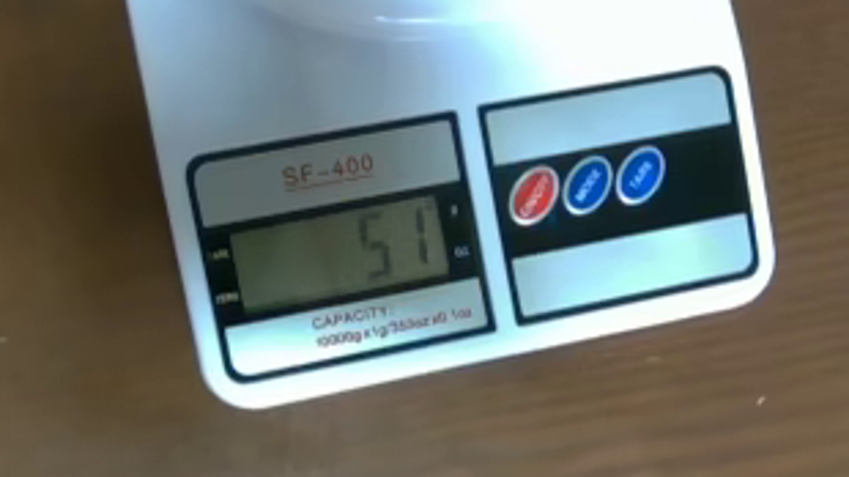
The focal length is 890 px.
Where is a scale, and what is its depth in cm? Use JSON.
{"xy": [445, 69], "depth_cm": 21.8}
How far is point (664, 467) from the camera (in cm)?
24.0
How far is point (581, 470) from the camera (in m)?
0.237
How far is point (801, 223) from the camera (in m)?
0.250
